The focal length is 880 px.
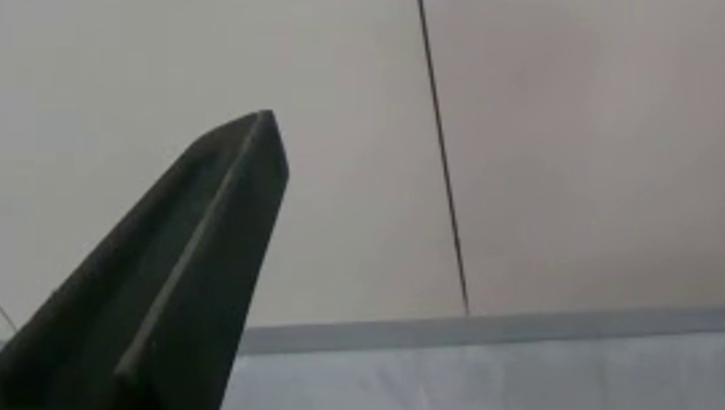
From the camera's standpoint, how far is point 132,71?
1.997 feet

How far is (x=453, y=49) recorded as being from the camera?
58.0 cm

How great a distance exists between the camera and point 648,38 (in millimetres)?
560

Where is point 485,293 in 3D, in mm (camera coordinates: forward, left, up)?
(762, -107, -76)

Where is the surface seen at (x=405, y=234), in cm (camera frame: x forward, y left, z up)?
(71.2, -3.6, -2.3)

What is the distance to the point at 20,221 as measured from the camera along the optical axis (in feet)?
2.344

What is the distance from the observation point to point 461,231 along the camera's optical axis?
2.318 ft

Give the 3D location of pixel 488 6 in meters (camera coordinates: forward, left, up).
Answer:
(0.553, -0.080, 0.126)

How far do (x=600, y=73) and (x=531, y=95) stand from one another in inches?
2.00

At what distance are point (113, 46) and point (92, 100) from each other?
0.161 ft

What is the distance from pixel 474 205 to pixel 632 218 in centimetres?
12.8

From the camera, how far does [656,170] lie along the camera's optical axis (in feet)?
2.113

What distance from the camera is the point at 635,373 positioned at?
32.09 inches

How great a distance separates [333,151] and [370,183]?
1.61 inches

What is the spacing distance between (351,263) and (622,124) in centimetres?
25.4

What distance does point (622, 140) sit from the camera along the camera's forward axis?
2.049 ft

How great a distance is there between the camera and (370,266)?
2.441ft

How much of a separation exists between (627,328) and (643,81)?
329mm
